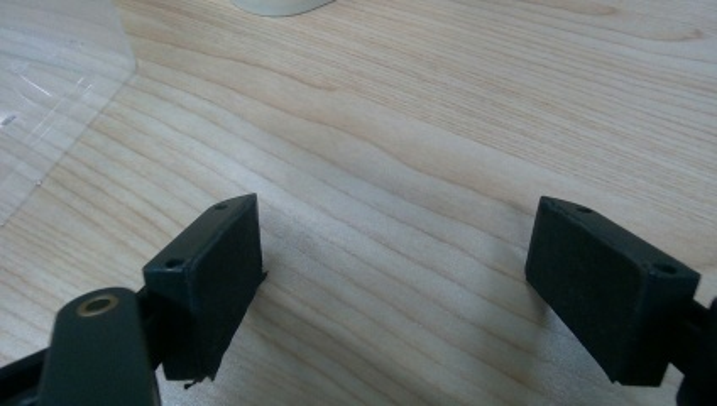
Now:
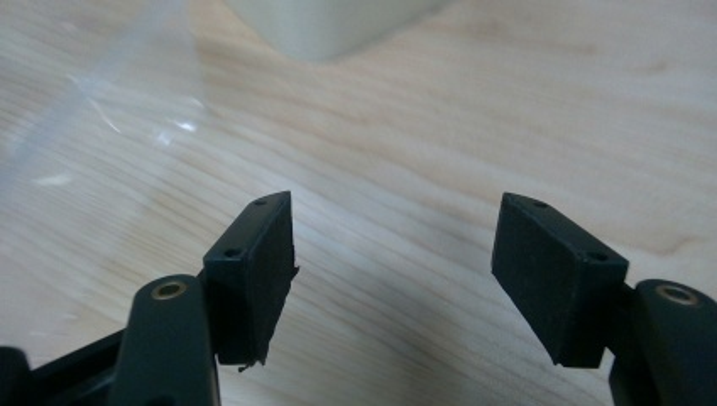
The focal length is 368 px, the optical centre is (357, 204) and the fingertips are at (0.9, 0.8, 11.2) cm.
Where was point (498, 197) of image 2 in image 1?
[490, 186]
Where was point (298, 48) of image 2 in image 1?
out of view
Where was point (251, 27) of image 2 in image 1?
out of view
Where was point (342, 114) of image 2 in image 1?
[302, 78]
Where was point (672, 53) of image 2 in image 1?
[707, 21]
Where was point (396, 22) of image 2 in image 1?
out of view
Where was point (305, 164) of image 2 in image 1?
[249, 139]
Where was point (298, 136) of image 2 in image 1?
[244, 103]
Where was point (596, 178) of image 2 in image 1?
[615, 167]
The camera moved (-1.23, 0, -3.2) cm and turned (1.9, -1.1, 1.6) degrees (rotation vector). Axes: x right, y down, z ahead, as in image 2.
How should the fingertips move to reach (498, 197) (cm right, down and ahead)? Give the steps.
In image 1: (490, 186)
Lens distortion: small
Without the rotation = (490, 186) rotated by (-1.9, 1.1, -1.6) degrees = (497, 194)
Shift in y = 194 - 197 = -3 px, too small to triangulate
Estimated depth ≈ 14.7 cm
Right of the camera = (x - centre x) * depth / focal length = (498 - 357) * 14.7 / 368 = 5.6 cm
Down from the camera = (y - centre y) * depth / focal length = (197 - 204) * 14.7 / 368 = -0.3 cm
Offset = (right, down, depth) - fingertips = (5.6, -0.3, 14.7) - (0.9, 0.8, 11.2) = (4.7, -1.1, 3.5) cm
Is that point where the fingertips would close? no
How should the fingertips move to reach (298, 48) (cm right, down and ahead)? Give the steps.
In image 1: out of view, so can't triangulate
Estimated depth ≈ 18.3 cm
Right of the camera = (x - centre x) * depth / focal length = (298 - 357) * 18.3 / 368 = -2.9 cm
Down from the camera = (y - centre y) * depth / focal length = (48 - 204) * 18.3 / 368 = -7.8 cm
Offset = (right, down, depth) - fingertips = (-2.9, -7.8, 18.3) - (0.9, 0.8, 11.2) = (-3.8, -8.6, 7.1) cm
Is that point where the fingertips would close? no
